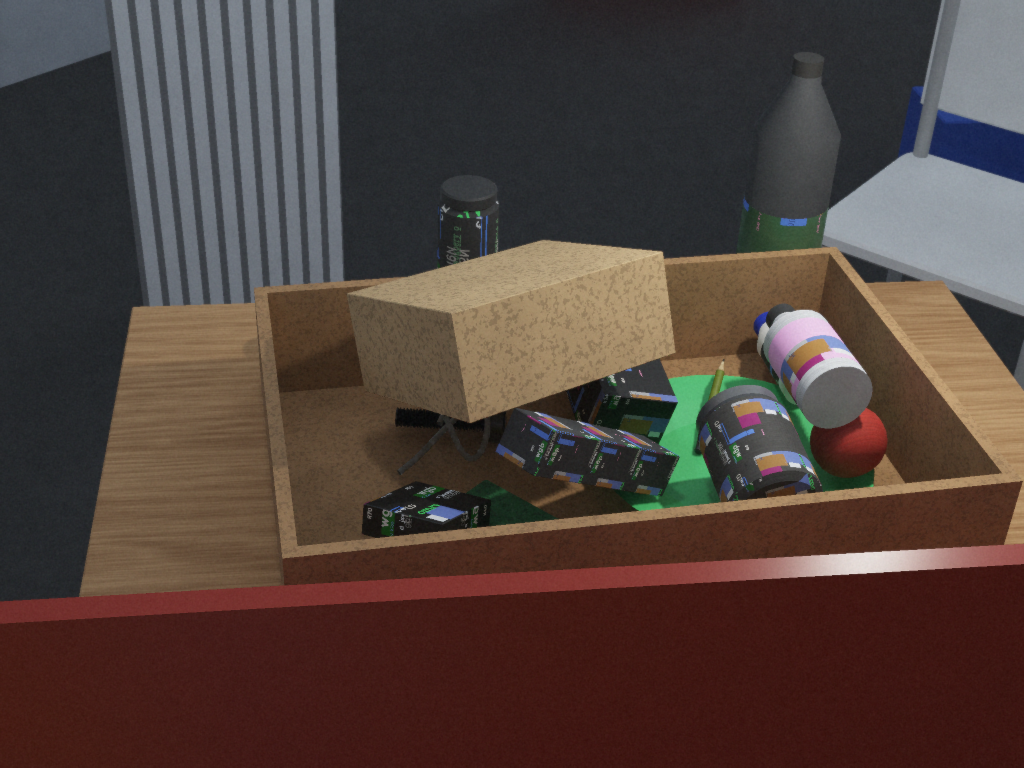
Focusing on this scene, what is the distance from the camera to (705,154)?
373.2cm

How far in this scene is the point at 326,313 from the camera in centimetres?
139.9

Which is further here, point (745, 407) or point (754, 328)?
point (754, 328)

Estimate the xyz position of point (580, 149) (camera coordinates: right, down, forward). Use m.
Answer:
(0.179, -0.612, 3.731)

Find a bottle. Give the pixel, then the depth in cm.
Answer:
(815, 367), 125.9 cm

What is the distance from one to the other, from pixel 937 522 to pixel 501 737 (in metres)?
0.426

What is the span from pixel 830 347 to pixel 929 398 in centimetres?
10.4

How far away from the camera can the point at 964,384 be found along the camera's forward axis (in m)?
1.502

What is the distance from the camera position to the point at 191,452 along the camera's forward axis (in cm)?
135.8

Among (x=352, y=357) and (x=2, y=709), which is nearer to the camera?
(x=2, y=709)

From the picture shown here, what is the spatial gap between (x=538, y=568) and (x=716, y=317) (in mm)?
478

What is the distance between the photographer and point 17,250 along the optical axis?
10.456 feet

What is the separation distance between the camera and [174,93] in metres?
2.734

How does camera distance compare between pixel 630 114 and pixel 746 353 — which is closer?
pixel 746 353

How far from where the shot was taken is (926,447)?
1304mm

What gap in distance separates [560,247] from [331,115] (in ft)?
5.152

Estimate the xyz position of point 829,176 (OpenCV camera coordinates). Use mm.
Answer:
(323, -211, 1454)

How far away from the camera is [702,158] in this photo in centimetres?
371.1
